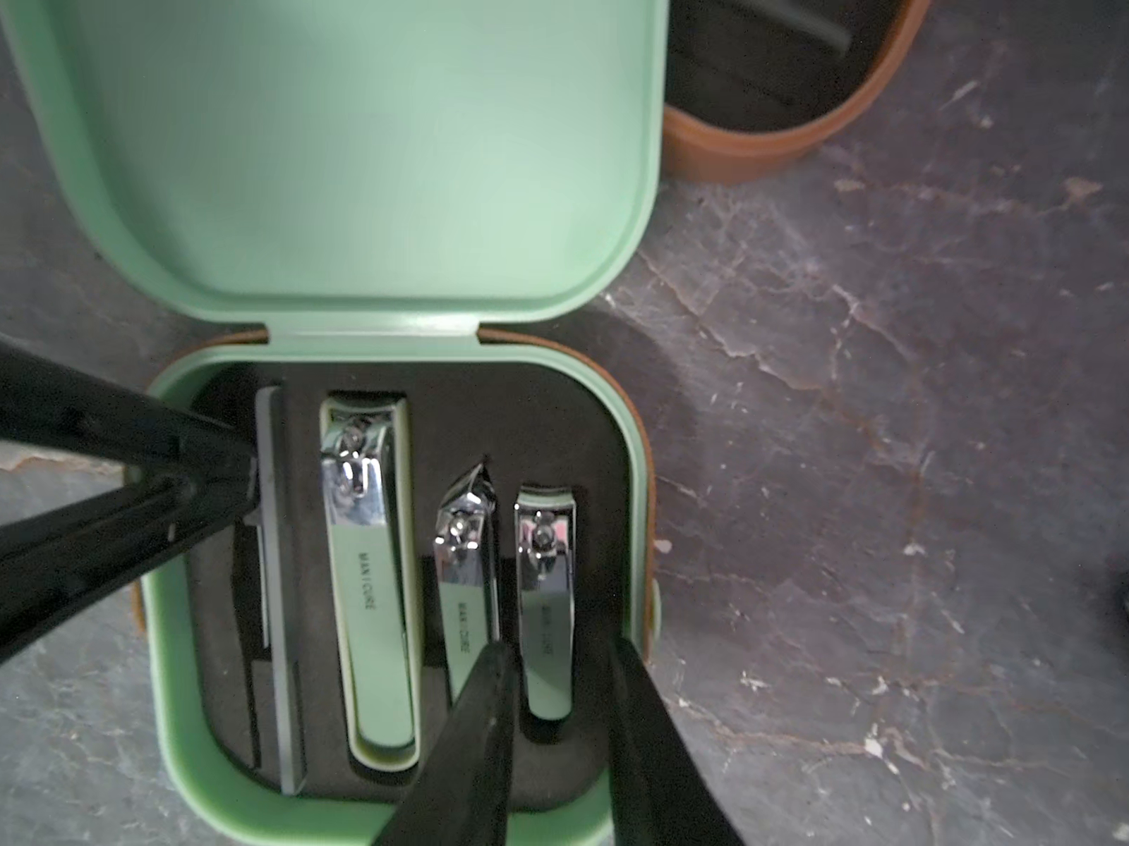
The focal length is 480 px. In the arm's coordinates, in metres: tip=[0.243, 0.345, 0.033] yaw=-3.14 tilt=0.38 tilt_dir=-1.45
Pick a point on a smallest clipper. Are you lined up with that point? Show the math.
Smallest clipper: pixel (542, 558)
Spot straight below the gripper: (568, 650)
Offset right in the image ≈ -0.006 m
Offset up in the image ≈ 0.020 m
Image right, in the arm's axes = (cos(yaw), sin(yaw)) = (cos(-3.14), sin(-3.14)) = (-1.000, -0.002)
Image up, in the arm's axes = (-sin(yaw), cos(yaw)) = (0.002, -1.000)
Move = offset right × image right + offset up × image up = -0.006 × (-1.000, -0.002) + 0.020 × (0.002, -1.000) = (0.006, -0.020) m
New position = tip + move = (0.243, 0.345) + (0.006, -0.020) = (0.249, 0.325) m
Length of the move = √(0.006² + (-0.020)²) = 0.021 m
Lined up (within 0.02 m)? 0.021 ≥ 0.02, so no
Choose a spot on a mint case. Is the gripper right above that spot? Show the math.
Mint case: pixel (164, 659)
Spot straight below the gripper: (568, 650)
Offset right in the image ≈ -0.093 m
Offset up in the image ≈ -0.005 m
Image right, in the arm's axes = (cos(yaw), sin(yaw)) = (cos(-3.14), sin(-3.14)) = (-1.000, -0.002)
Image up, in the arm's axes = (-sin(yaw), cos(yaw)) = (0.002, -1.000)
Move = offset right × image right + offset up × image up = -0.093 × (-1.000, -0.002) + (-0.005) × (0.002, -1.000) = (0.093, 0.005) m
New position = tip + move = (0.243, 0.345) + (0.093, 0.005) = (0.336, 0.350) m
Length of the move = √(0.093² + 0.005²) = 0.093 m
Lined up (within 0.02 m)? 0.093 ≥ 0.02, so no
